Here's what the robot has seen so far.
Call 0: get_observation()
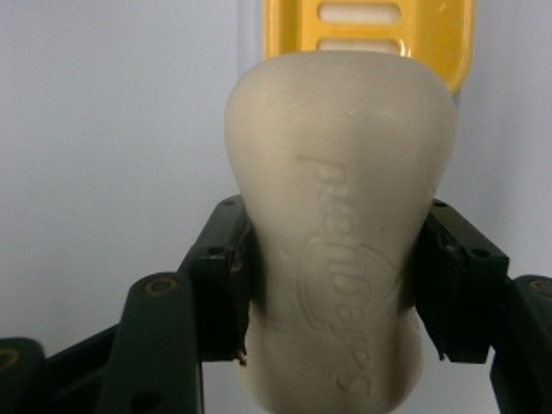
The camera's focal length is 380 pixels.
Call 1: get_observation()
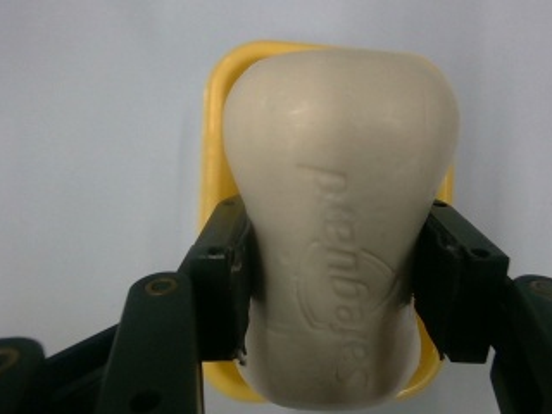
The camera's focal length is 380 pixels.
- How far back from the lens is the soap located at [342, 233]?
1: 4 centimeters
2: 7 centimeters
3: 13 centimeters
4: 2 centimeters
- 2
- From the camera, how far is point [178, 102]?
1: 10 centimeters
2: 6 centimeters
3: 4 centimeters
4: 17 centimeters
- 4
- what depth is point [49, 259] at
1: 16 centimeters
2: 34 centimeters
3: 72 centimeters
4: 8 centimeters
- 1
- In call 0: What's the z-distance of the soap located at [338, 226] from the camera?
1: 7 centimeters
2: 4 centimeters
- 1
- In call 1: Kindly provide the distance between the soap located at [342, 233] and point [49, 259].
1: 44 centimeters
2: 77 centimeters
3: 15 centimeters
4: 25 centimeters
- 3
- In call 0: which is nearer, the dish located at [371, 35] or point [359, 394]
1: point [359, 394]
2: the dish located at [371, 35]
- 1
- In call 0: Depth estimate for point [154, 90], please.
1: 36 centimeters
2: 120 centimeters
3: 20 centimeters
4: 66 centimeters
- 3
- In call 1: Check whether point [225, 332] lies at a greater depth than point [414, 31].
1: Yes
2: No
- 2
